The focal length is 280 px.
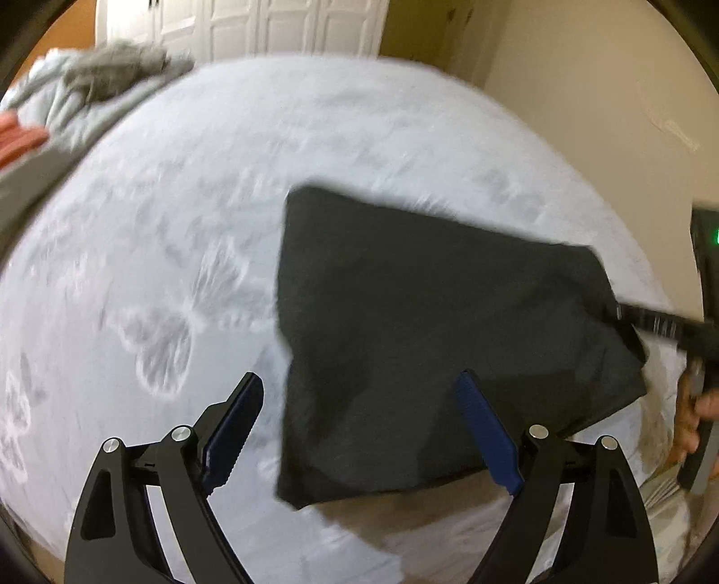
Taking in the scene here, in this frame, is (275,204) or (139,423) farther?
(275,204)

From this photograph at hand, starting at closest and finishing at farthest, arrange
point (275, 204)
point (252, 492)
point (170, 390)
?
1. point (252, 492)
2. point (170, 390)
3. point (275, 204)

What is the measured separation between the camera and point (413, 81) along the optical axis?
2.277 feet

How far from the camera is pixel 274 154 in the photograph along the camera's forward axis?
0.963ft

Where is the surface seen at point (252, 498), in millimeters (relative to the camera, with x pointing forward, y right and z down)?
(111, -57, 102)

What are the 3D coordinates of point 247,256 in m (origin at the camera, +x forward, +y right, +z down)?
(0.200, -0.088, -0.036)

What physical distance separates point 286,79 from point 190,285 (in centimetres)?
71.0

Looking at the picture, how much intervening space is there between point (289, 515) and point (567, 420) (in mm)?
169

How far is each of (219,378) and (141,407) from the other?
0.060 meters

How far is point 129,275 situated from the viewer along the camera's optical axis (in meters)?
0.173

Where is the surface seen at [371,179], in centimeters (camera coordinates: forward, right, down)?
(27.9, 1.1, -13.3)

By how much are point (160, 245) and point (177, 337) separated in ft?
0.328

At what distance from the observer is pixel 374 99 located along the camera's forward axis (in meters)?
0.479

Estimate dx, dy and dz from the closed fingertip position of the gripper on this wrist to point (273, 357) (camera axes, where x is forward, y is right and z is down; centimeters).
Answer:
(2.9, -5.3, -0.2)

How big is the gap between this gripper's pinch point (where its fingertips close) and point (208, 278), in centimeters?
13.5

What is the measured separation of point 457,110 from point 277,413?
71.7 cm

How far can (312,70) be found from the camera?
64.9 cm

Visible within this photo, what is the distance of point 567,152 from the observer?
1311 millimetres

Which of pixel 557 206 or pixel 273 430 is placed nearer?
pixel 273 430

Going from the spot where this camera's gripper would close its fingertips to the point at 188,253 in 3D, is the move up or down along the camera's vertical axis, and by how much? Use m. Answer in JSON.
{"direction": "up", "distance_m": 0.076}

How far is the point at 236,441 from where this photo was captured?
0.080 meters

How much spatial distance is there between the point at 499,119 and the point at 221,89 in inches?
30.00

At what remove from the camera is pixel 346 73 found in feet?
2.113

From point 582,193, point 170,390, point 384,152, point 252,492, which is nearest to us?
point 252,492

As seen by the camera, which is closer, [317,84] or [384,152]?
[384,152]

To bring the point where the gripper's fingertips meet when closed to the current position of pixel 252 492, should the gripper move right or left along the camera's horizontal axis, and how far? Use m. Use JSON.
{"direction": "left", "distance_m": 0.057}

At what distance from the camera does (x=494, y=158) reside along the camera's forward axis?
0.383m
